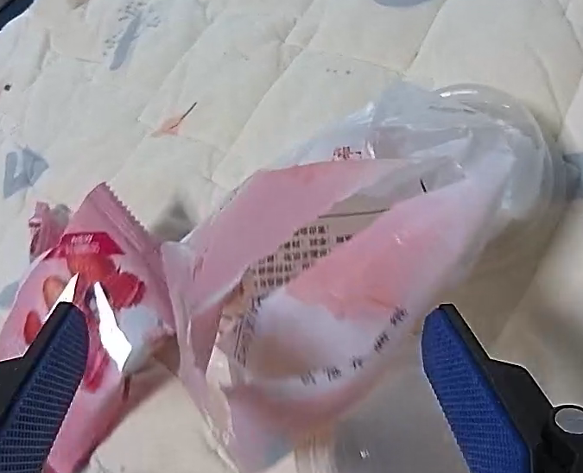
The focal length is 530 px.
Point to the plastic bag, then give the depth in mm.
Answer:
(319, 280), 126 mm

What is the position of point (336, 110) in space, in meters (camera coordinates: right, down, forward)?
(0.020, -0.054, 0.225)

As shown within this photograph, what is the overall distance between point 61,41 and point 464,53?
29.8 centimetres

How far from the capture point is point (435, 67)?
0.689 ft

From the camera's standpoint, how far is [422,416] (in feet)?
0.55

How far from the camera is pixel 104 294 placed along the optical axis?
8.00 inches

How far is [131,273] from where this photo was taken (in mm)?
205

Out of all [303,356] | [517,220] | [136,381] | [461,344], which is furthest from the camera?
[136,381]

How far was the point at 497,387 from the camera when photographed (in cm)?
8.8

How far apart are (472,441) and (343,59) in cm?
18.5

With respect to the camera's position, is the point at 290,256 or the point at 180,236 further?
the point at 180,236

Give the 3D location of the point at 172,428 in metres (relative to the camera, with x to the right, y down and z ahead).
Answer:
(-0.048, 0.081, 0.207)

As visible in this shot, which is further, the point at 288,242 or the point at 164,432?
the point at 164,432

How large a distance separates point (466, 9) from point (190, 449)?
8.69 inches

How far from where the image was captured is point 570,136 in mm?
175

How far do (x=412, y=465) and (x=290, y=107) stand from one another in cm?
16.0

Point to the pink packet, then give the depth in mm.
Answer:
[93, 288], 205 mm

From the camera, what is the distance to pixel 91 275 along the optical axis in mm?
206

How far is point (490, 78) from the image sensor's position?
197 mm
